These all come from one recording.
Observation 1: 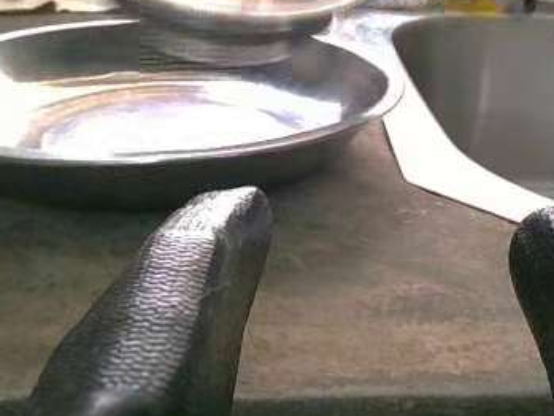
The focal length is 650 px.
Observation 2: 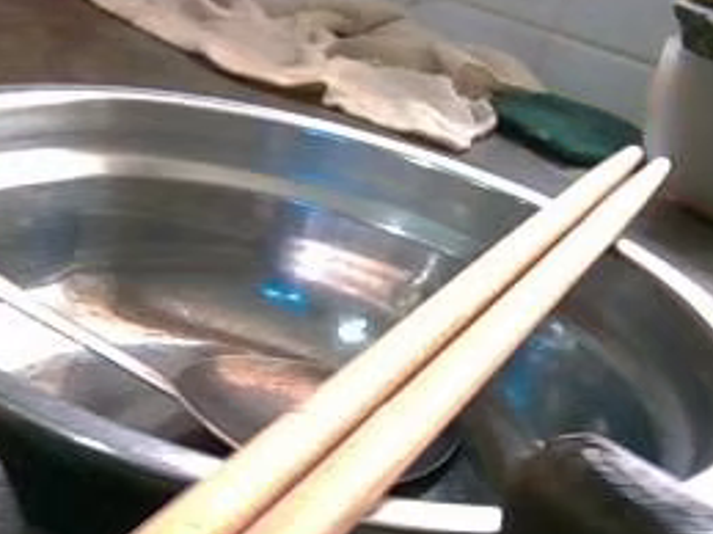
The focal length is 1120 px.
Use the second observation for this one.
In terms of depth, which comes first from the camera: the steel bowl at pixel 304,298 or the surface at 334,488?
It's the surface at 334,488.

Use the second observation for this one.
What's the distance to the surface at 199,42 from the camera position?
510 mm or so.

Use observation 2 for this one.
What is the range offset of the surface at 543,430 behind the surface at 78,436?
Something like 85 mm.

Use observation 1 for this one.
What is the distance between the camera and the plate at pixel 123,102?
That's 300 mm.

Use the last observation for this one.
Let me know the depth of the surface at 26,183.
Roughly 203 mm.

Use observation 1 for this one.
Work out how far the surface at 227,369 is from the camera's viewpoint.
The camera is 80 mm from the surface at 227,369.

